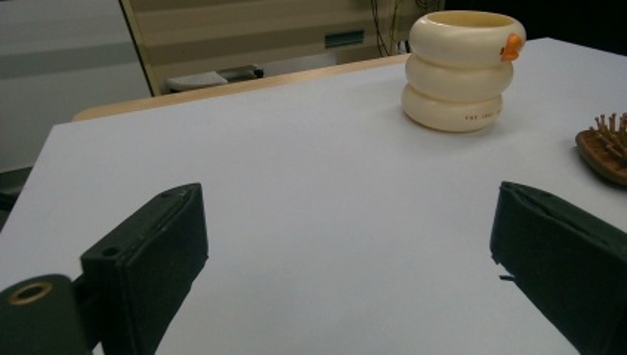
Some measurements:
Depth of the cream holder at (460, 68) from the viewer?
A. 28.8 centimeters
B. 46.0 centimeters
A
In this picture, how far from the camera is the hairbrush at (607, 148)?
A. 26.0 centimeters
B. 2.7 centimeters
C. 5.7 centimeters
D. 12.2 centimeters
A
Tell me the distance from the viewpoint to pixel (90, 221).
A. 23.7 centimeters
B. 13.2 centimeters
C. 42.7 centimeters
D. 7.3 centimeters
A
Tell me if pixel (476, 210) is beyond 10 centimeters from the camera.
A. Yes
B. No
A
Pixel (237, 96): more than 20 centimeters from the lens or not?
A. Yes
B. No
A
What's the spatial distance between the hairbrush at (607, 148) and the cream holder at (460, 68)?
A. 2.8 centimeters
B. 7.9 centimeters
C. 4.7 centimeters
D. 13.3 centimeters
D
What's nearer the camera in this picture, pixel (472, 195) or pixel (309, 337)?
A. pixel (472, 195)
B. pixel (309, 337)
B
